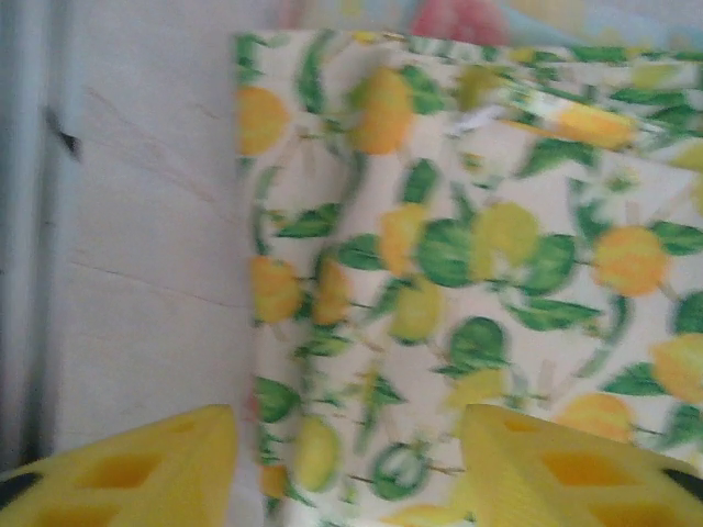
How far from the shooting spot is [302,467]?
0.14 m

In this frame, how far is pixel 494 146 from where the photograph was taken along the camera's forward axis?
5.14 inches

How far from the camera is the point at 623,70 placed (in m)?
0.14

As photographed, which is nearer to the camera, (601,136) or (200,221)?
(601,136)

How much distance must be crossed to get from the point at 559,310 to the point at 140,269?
154 mm

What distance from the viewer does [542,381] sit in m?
0.13

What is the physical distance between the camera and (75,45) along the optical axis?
0.16 m

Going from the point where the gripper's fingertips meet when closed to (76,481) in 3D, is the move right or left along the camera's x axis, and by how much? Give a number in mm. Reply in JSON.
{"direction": "left", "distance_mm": 40}

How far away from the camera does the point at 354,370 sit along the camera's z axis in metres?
0.13

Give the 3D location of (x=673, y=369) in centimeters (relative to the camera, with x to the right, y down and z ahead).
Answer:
(10.2, 3.2, 13.2)

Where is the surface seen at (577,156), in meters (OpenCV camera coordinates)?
(0.072, -0.034, 0.133)

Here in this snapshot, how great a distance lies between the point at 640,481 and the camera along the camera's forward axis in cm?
6.1

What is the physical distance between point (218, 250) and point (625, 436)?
6.11 inches

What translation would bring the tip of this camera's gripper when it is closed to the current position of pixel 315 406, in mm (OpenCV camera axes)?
(-10, 9, 42)

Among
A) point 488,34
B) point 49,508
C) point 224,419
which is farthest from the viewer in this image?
point 488,34

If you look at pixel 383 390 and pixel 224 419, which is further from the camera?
pixel 383 390

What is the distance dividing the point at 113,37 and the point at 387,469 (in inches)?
6.98

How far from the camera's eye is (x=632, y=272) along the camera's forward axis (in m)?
0.13

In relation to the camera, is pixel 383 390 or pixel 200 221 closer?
pixel 383 390

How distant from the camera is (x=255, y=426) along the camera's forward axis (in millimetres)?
187

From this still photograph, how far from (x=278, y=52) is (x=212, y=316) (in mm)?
104

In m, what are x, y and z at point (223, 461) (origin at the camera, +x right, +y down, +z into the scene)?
(-0.025, 0.040, 0.087)

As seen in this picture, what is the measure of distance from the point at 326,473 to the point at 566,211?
0.11 metres

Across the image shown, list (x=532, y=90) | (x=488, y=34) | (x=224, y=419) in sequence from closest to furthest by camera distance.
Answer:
(x=224, y=419) → (x=532, y=90) → (x=488, y=34)

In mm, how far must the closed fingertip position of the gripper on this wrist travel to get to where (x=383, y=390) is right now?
42

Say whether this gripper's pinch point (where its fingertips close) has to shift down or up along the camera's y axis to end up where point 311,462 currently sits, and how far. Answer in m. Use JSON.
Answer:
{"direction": "down", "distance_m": 0.027}
